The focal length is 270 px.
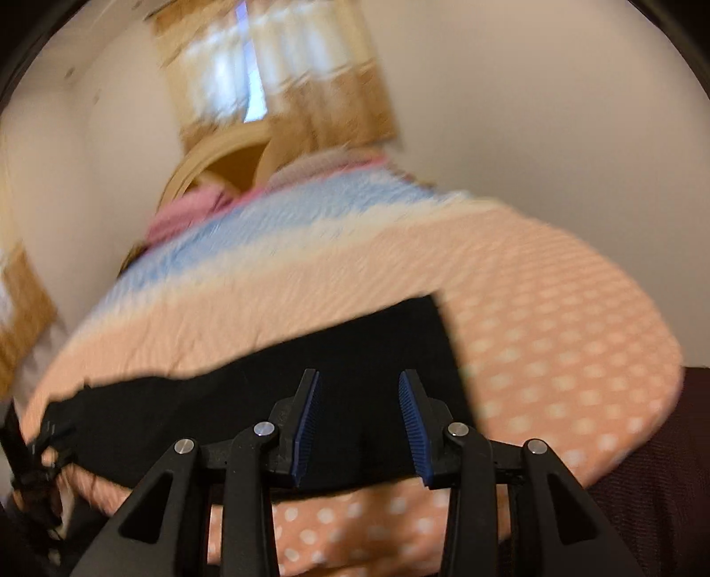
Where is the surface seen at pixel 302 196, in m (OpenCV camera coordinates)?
(-0.227, -0.449, 1.040)

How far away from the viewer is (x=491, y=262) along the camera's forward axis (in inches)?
9.97

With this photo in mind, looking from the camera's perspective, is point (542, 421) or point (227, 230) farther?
point (227, 230)

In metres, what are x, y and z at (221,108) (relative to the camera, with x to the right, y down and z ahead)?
(-0.970, -1.410, 1.380)

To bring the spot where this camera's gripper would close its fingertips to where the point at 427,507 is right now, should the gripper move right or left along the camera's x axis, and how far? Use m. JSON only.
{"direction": "right", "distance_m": 0.036}

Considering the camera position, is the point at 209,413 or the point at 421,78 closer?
the point at 209,413

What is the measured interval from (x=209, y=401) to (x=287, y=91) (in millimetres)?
1912

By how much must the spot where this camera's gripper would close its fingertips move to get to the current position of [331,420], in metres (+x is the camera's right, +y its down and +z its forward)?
(-0.019, 0.041, 0.042)

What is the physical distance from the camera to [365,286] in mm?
307

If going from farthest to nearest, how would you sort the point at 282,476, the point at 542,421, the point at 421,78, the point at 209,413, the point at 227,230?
the point at 421,78
the point at 227,230
the point at 209,413
the point at 542,421
the point at 282,476

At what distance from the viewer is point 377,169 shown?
46.27 inches

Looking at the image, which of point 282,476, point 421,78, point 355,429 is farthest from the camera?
point 421,78

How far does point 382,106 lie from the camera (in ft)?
4.947

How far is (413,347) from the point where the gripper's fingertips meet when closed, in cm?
7.5

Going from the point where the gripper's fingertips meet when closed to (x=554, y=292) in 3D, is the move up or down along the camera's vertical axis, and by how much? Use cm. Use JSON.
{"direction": "up", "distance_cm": 4.8}

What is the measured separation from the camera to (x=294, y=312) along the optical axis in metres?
0.320

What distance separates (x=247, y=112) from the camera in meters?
1.448

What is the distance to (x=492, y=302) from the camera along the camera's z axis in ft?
0.677

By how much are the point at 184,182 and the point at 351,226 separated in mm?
1854

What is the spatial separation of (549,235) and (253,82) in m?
2.045

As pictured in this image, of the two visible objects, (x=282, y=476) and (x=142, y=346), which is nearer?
(x=282, y=476)

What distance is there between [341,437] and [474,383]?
92 mm

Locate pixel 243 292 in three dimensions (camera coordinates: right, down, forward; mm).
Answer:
(-204, -24, 458)

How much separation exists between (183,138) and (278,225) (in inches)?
63.17

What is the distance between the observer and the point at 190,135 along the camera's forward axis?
4.698ft

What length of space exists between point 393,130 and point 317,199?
1175 mm

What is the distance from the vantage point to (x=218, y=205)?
148.9cm
